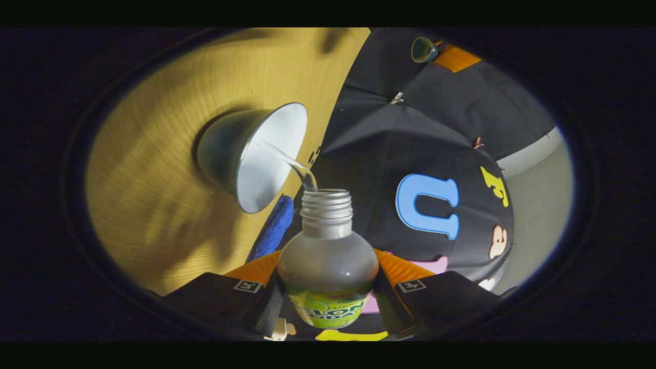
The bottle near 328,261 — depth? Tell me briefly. Roughly 76 mm.
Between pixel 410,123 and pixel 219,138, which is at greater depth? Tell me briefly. The farther one is pixel 410,123.
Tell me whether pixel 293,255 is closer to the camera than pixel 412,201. yes
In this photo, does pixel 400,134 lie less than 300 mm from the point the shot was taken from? no
